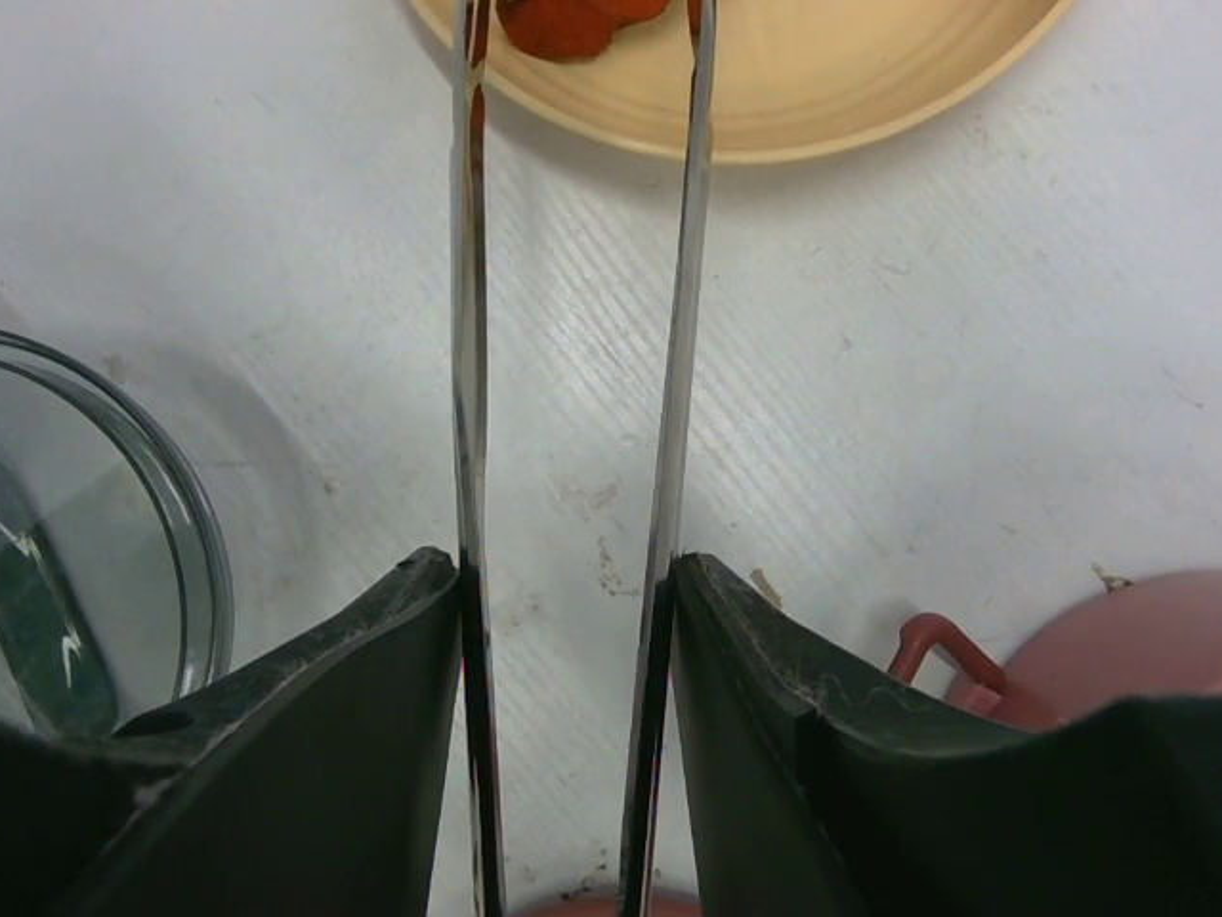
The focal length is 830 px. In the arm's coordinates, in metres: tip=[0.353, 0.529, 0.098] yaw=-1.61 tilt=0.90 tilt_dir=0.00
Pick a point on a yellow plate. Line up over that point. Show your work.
Yellow plate: at (839, 67)
Going straight down, the gripper lands at: (583, 531)
Error right in the picture ≈ 0.068 m
Error up in the picture ≈ 0.124 m
Picture right, in the arm's axes = (cos(yaw), sin(yaw)) = (cos(-1.61), sin(-1.61)) = (-0.039, -0.999)
Picture up, in the arm's axes = (-sin(yaw), cos(yaw)) = (0.999, -0.039)
Move = error right × picture right + error up × picture up = 0.068 × (-0.039, -0.999) + 0.124 × (0.999, -0.039) = (0.121, -0.073) m
New position = tip + move = (0.353, 0.529) + (0.121, -0.073) = (0.474, 0.456) m
Length of the move = √(0.121² + (-0.073)²) = 0.141 m
Lined up already (within 0.02 m)? 0.141 ≥ 0.02, so no
